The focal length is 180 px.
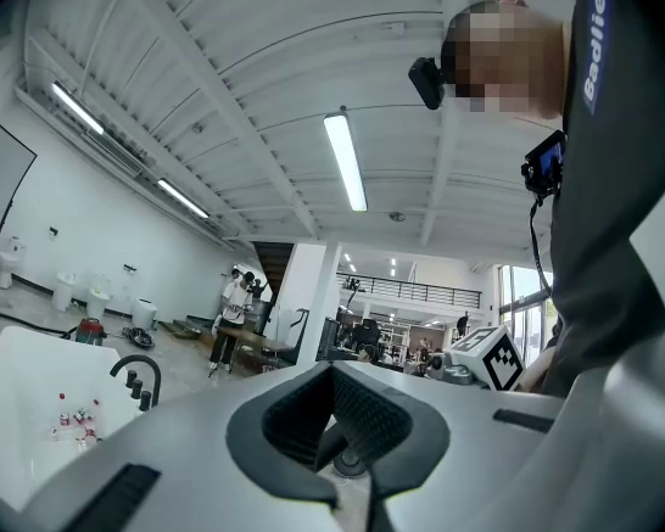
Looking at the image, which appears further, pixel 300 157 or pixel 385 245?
pixel 385 245

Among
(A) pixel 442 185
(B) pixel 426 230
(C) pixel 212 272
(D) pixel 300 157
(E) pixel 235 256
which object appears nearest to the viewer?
(A) pixel 442 185

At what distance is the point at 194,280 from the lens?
433.5 cm

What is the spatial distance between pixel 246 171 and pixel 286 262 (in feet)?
8.323

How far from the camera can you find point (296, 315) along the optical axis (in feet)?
12.571

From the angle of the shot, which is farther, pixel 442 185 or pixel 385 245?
pixel 385 245

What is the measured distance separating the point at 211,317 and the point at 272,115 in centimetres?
553.3

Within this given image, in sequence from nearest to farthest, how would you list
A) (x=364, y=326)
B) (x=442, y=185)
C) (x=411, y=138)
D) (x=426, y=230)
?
1. (x=411, y=138)
2. (x=442, y=185)
3. (x=426, y=230)
4. (x=364, y=326)

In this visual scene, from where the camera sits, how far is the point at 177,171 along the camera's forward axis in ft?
7.814

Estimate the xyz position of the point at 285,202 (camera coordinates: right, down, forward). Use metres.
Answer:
(-0.824, -1.126, 3.114)

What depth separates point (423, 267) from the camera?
250.32 inches

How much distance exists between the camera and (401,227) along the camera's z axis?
9.745 feet

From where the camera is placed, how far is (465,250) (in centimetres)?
275.3

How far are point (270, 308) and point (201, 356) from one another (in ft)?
6.973

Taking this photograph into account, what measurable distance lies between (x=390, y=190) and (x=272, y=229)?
2772mm

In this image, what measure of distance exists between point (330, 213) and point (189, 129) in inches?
98.11

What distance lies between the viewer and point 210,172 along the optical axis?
8.456 feet

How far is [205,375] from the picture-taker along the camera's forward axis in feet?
6.913

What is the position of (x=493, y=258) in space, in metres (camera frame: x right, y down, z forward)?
(2.756, -0.150, 2.568)

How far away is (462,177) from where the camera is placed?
171.7 cm

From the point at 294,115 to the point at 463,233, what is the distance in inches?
113.47

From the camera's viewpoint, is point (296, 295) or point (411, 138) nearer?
point (411, 138)

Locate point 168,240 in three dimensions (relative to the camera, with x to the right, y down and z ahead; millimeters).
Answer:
(-3980, -663, 3581)
